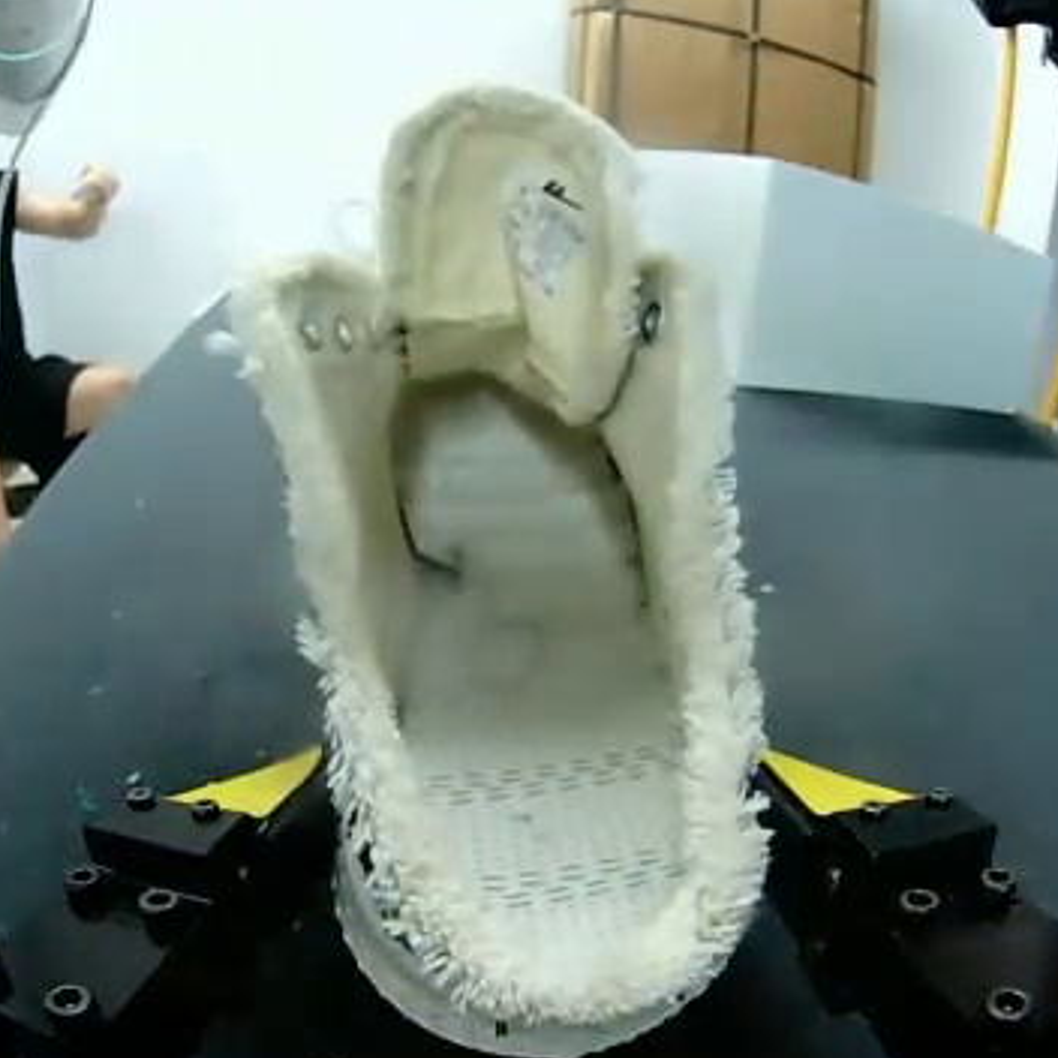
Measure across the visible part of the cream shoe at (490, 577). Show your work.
Real span ≈ 7.2 cm
Edges: (307, 610), (737, 535)
Apparent span = √((737 − 307)² + (610 − 535)²) = 436 px
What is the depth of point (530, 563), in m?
0.178
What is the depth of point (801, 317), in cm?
35.4
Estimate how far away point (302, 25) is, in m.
1.034
